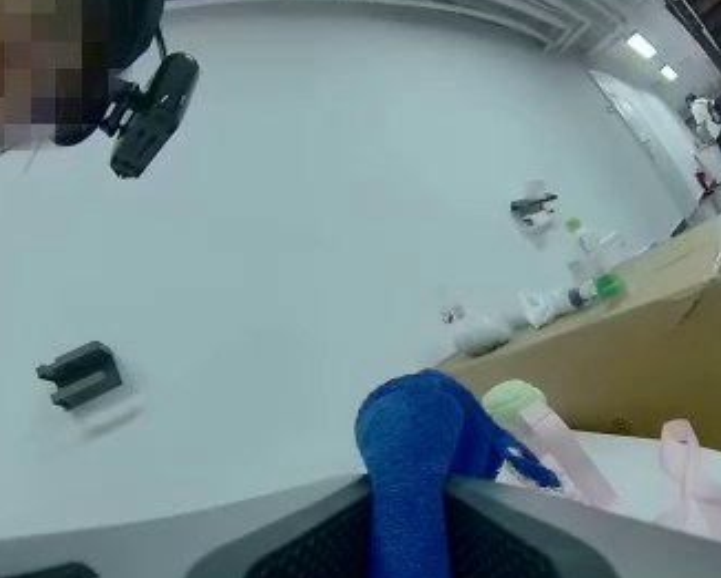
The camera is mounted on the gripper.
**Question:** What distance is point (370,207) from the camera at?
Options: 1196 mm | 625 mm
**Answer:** 1196 mm

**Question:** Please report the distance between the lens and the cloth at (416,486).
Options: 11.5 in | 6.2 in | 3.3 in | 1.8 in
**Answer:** 3.3 in

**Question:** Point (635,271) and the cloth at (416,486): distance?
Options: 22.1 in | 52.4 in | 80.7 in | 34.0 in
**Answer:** 34.0 in

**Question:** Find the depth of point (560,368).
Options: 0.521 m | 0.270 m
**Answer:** 0.521 m

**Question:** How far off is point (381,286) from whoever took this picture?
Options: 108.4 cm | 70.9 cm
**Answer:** 108.4 cm

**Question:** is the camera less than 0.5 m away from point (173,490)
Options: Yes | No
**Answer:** No

